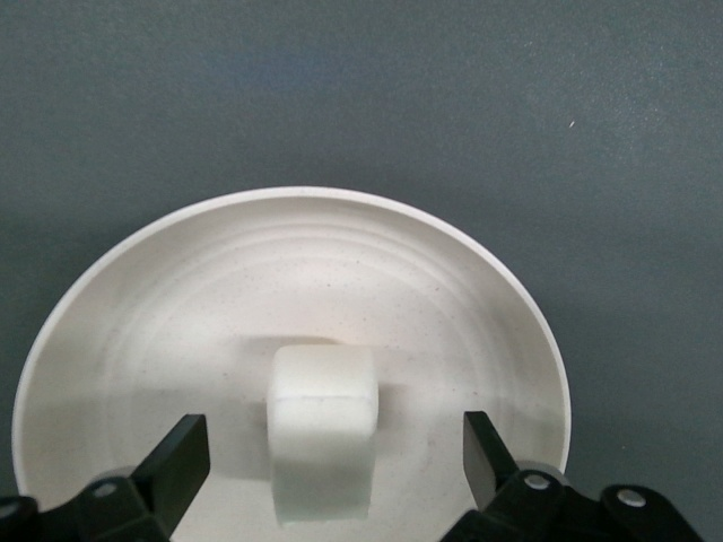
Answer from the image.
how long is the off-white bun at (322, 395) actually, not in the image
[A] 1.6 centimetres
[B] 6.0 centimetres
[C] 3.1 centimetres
B
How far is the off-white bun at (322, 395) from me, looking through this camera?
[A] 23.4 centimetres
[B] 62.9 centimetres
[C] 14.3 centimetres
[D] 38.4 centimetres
C
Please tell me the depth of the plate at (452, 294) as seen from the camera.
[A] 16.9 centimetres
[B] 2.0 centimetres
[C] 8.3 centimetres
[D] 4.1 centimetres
A
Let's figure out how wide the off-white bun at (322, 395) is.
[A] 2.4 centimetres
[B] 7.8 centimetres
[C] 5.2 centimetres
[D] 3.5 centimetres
D
